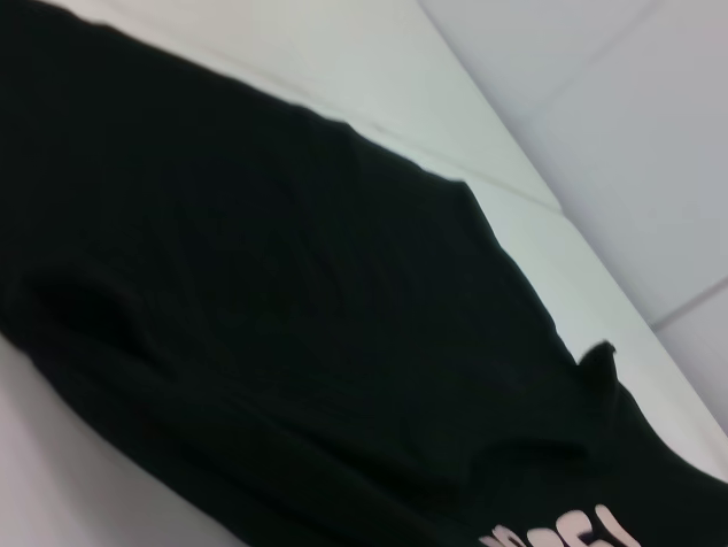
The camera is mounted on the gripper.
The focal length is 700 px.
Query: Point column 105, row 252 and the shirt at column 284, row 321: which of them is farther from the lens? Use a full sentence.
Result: Of the pair point column 105, row 252 and the shirt at column 284, row 321, the one farther out is the shirt at column 284, row 321.
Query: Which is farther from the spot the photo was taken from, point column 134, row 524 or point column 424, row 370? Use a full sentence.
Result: Between point column 134, row 524 and point column 424, row 370, the greater distance from the camera belongs to point column 424, row 370.
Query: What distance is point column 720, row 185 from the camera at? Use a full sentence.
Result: In this image, the depth of point column 720, row 185 is roughly 91.1 centimetres.
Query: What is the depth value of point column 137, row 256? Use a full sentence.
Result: The distance from the camera to point column 137, row 256 comes out to 30.6 centimetres.
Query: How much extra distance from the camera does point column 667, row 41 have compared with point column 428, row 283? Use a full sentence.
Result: Seen from the camera, point column 667, row 41 lies further off than point column 428, row 283 by about 46.9 centimetres.
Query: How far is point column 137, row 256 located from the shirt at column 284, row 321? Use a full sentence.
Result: A straight line from point column 137, row 256 to the shirt at column 284, row 321 would be 7.9 centimetres long.
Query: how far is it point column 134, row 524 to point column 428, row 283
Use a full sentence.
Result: Taking depth into account, point column 134, row 524 and point column 428, row 283 are 29.7 centimetres apart.
